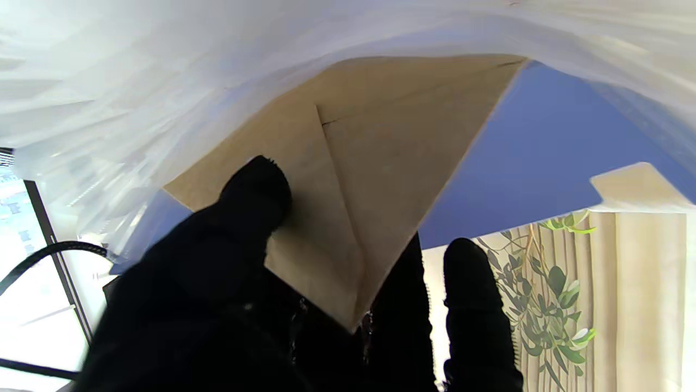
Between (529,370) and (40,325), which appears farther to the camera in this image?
(40,325)

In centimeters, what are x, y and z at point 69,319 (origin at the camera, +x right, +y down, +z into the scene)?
(-210.3, 92.7, 230.6)

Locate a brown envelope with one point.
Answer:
[376, 163]

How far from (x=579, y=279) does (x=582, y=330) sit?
0.291 ft

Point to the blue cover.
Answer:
(544, 157)

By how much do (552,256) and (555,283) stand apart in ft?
0.166

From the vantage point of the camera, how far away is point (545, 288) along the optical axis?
0.586 m

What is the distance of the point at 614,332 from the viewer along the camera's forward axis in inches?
17.97

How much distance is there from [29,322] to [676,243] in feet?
11.033

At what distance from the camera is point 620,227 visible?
1.445 ft

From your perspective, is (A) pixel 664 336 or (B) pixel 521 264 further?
(B) pixel 521 264

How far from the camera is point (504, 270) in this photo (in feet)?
2.293

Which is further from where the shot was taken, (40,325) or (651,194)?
(40,325)

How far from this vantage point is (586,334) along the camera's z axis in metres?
0.502

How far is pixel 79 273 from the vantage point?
241.5 cm

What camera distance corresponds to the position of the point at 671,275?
1.258 feet

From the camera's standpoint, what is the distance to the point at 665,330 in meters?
0.393

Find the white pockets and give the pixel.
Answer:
(272, 55)

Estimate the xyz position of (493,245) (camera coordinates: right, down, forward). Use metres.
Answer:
(0.385, 0.107, 0.728)

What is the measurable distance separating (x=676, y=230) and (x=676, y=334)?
0.452 feet
